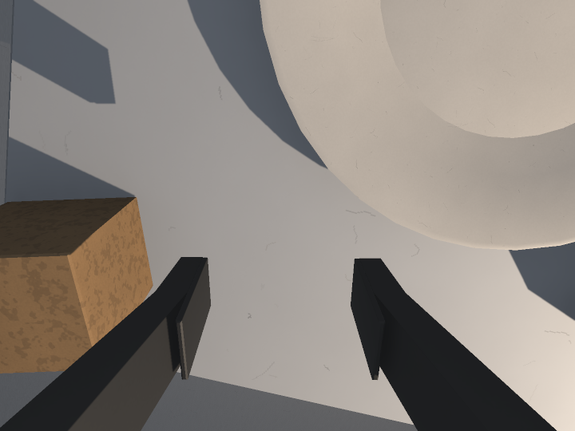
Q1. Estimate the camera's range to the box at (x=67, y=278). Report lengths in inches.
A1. 5.3 inches

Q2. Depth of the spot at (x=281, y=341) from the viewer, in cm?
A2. 22.6 centimeters

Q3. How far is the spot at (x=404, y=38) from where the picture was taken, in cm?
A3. 16.5 centimeters

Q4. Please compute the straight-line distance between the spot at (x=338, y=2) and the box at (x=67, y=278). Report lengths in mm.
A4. 150 millimeters

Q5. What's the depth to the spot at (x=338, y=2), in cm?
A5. 15.4 centimeters

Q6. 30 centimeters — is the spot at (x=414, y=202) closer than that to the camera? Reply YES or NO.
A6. YES

